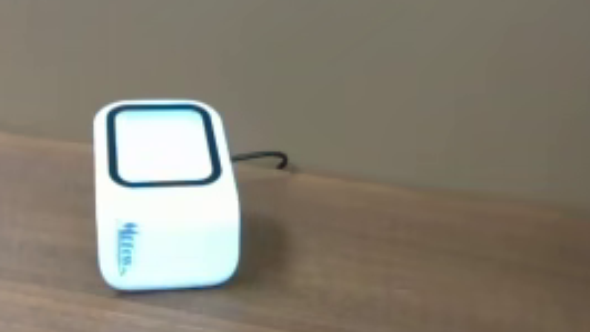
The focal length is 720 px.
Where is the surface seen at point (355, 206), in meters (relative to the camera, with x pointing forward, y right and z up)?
(0.588, 0.048, -0.033)

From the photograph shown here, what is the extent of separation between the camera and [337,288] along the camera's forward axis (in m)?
0.474

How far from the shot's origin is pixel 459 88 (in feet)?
1.952

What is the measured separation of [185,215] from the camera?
0.442m

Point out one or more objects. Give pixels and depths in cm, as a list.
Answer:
- scanner (168, 192): 44.6 cm

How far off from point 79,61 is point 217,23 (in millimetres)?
135

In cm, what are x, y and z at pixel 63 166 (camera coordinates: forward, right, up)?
(61.5, -20.0, 0.0)

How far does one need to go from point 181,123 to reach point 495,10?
0.851ft

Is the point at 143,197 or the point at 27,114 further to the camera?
the point at 27,114

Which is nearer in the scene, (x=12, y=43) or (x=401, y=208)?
(x=401, y=208)

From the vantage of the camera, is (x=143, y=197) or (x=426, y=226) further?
(x=426, y=226)

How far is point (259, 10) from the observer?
1.962ft

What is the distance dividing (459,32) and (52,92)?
0.365m

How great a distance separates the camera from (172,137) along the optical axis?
19.11 inches

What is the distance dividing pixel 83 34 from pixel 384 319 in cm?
37.2

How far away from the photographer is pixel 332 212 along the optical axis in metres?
0.573

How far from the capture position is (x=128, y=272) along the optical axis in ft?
1.458

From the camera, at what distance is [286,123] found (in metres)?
0.633
